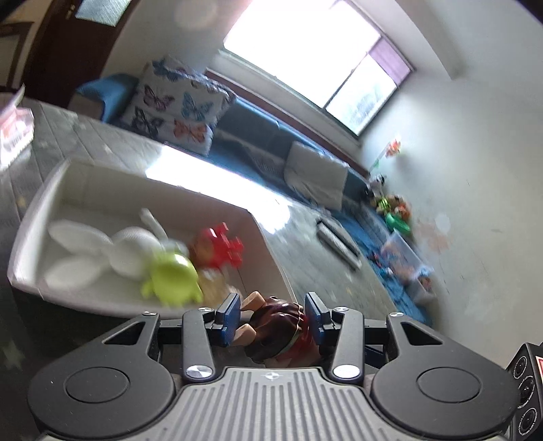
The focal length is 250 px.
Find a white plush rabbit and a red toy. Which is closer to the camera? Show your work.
White plush rabbit: at (129, 251), depth ≈ 22.1 cm
Red toy: at (212, 248), depth ≈ 28.8 cm
Comparison: 22.1 < 28.8
Answer: white plush rabbit
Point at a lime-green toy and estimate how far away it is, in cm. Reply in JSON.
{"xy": [172, 281], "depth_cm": 22.2}
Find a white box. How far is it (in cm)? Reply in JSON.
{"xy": [104, 198], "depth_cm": 27.2}
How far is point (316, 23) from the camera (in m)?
1.928
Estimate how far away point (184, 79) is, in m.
1.270
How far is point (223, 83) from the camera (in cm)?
181.3
